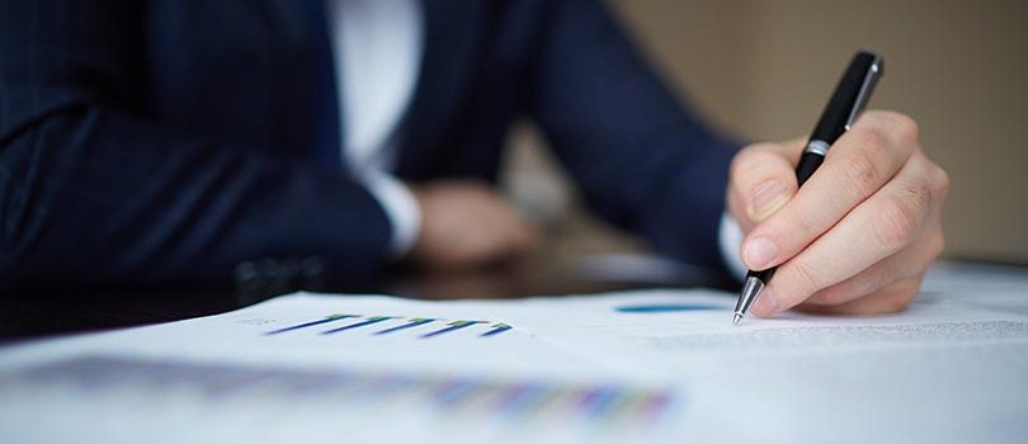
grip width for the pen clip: 4 millimetres
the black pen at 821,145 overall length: 131 millimetres
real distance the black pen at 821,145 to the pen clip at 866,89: 41 millimetres
